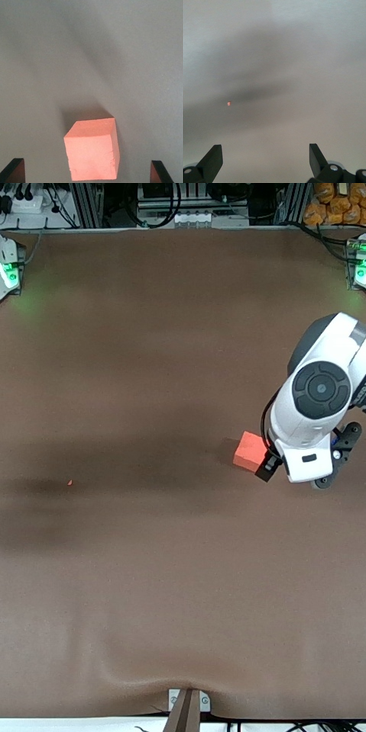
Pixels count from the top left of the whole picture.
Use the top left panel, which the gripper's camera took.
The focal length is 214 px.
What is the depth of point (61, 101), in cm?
31.7
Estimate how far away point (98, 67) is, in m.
0.30
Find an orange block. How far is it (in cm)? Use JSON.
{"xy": [91, 150], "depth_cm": 26.1}
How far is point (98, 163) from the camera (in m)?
0.26
